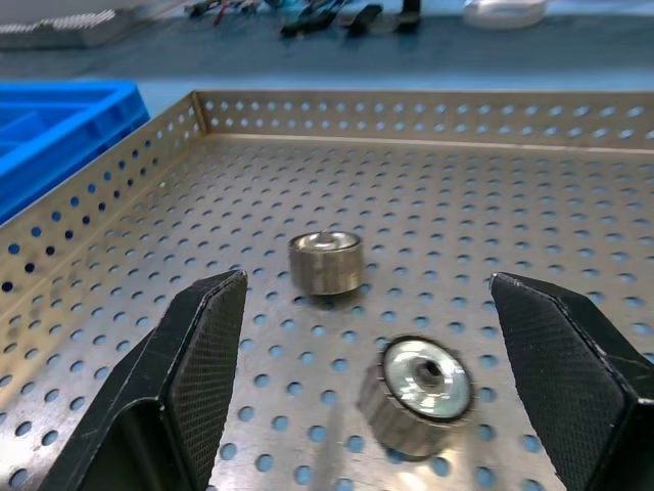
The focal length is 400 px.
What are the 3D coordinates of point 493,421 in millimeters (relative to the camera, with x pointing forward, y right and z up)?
(147, 66, -65)

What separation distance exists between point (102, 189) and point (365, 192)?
0.568ft

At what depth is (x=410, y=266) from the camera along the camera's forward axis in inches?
8.34

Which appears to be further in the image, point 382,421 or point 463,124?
point 463,124

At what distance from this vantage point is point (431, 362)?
13.8 cm

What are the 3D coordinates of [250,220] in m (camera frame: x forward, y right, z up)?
(0.261, -0.043, 0.017)

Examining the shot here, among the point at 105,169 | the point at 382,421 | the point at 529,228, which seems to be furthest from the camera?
the point at 105,169

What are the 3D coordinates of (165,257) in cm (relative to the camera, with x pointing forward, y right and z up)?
(24.3, -9.2, -0.7)

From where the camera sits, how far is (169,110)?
31.3 centimetres

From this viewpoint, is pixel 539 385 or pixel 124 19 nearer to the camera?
pixel 539 385

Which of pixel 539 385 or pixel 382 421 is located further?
pixel 382 421

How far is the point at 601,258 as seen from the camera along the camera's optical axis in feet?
0.650

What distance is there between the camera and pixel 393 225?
238 mm

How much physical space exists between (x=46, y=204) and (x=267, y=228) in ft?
0.416

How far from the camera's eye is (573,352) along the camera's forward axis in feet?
0.227

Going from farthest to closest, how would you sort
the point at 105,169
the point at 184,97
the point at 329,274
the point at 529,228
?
the point at 184,97
the point at 105,169
the point at 529,228
the point at 329,274

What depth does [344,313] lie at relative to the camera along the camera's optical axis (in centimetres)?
19.5

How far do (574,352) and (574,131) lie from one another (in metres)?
0.262

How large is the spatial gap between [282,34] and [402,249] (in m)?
0.525

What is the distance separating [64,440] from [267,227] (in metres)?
0.147

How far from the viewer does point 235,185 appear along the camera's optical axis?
295 mm

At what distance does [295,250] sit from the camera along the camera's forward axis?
7.55 inches
